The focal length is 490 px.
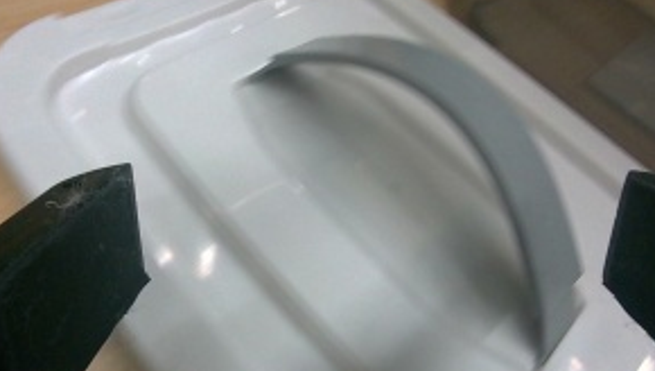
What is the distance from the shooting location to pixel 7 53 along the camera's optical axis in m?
0.15

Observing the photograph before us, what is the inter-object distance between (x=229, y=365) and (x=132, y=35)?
120 millimetres

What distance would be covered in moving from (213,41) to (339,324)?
0.12 meters

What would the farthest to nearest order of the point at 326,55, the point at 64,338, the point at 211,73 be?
the point at 211,73 → the point at 326,55 → the point at 64,338

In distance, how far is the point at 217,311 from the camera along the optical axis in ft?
0.44

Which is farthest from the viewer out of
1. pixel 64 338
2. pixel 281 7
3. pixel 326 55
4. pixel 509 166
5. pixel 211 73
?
pixel 281 7

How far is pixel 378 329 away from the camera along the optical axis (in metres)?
0.14

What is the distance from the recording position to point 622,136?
20.6cm

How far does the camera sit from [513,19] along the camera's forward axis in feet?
0.75

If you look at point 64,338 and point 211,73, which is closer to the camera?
point 64,338

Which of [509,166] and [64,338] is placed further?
[509,166]

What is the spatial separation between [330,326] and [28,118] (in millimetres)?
109

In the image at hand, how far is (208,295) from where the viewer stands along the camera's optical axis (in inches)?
5.37

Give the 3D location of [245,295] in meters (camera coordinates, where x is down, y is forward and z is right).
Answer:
(0.031, 0.138, -0.023)

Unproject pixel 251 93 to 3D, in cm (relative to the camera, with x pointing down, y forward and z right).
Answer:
(-3.4, 17.9, -2.8)

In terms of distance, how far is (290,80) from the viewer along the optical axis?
0.611 feet

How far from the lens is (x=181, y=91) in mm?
173

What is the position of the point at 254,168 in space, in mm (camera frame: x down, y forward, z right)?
(-6, 162, -24)

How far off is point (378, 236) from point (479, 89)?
0.180 feet

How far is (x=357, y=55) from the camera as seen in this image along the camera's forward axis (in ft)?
0.47

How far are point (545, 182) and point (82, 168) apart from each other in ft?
0.43

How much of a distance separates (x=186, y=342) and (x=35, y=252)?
0.247ft

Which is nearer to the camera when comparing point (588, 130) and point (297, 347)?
point (297, 347)
